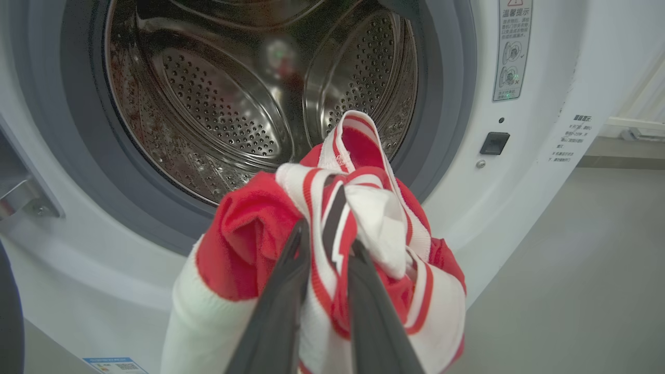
Prompt: How far into the scene is point 543,91, counting from the camera (mm)? Answer in JSON.
Response: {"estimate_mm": 208}

Prompt: From the camera's point of view, which is nearer: point 527,34 or point 142,298? Answer in JSON.
Response: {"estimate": "point 527,34"}

Prompt: Point 84,149 is how far from the camera (mm)? Answer in JSON.
Response: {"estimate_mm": 189}

Prompt: quick q: point 592,292 farther from cam than point 66,326? Answer in JSON.
Response: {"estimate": true}

Prompt: I want to know how far point 476,324 is from the camera. (in mm) Answer in JSON.
Response: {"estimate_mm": 599}

